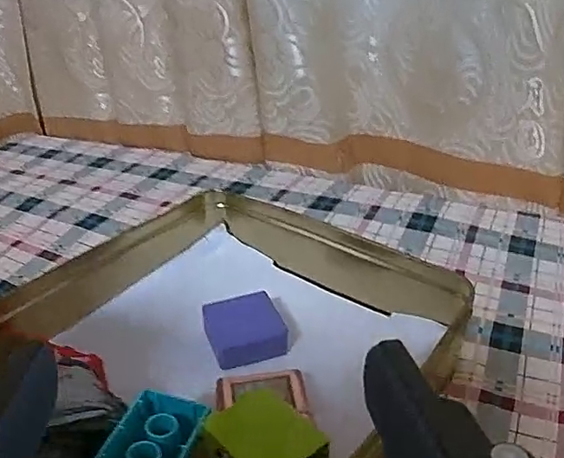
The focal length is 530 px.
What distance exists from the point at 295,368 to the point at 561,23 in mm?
317

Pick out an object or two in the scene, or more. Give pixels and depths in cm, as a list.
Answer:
- lime-green brick (268, 443): 18.3 cm

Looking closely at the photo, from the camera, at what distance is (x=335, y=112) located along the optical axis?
1.561ft

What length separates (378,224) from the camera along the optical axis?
0.424 meters

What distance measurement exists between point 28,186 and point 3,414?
0.480 m

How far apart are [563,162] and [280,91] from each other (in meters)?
0.261

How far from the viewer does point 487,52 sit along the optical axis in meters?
0.385

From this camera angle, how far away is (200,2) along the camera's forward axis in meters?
0.452

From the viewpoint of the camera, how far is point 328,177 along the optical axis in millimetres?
498

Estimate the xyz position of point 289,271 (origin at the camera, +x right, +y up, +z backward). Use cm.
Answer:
(0.6, -2.9, -36.2)

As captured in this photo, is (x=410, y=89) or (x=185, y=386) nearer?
(x=185, y=386)

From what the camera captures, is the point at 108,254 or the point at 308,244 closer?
the point at 108,254

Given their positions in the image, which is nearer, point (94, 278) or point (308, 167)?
point (94, 278)

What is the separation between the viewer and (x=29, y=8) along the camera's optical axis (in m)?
0.537

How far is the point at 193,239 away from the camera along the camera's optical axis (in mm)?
369

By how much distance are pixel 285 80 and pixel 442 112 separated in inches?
5.56

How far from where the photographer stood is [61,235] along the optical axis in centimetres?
41.7

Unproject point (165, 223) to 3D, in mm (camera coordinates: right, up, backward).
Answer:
(-77, 3, -344)
